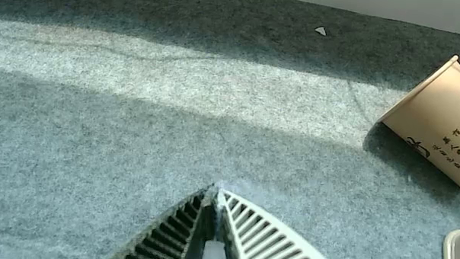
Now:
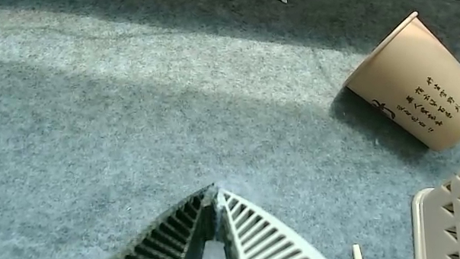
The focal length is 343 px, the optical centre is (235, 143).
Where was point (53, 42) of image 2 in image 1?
[104, 60]
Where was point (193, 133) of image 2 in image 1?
[231, 156]
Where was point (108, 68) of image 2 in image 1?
[154, 88]
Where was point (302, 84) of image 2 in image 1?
[337, 116]
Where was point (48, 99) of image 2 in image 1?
[97, 114]
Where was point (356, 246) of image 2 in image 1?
out of view
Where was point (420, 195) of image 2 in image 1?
[451, 236]
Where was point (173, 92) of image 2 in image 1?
[213, 115]
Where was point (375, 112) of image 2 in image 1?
[409, 149]
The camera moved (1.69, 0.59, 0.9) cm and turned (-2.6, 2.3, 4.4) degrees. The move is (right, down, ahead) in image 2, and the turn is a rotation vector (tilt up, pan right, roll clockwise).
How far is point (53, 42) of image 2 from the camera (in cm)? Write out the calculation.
In image 1: (104, 60)
Lens distortion: small
With the camera's turn undone = (104, 60) rotated by (2.6, -2.3, -4.4) degrees = (80, 53)
Shift in x = 80 - 53 = 27 px
Pixels from centre = 80 - 235 = -155 px
Depth = (focal length · move right - pixels from centre · move ahead) / shift = (343 · 1.69 - (-155) · 0.9) / 27 = (579.67 - (-139.5)) / 27 = 719.17 / 27 = 26.6 cm
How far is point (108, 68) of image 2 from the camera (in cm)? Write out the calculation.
In image 1: (154, 88)
Lens distortion: small
With the camera's turn undone = (154, 88) rotated by (2.6, -2.3, -4.4) degrees = (134, 78)
Shift in x = 134 - 108 = 26 px
Pixels from centre = 134 - 235 = -101 px
Depth = (focal length · move right - pixels from centre · move ahead) / shift = (343 · 1.69 - (-101) · 0.9) / 26 = (579.67 - (-90.9)) / 26 = 670.57 / 26 = 25.8 cm
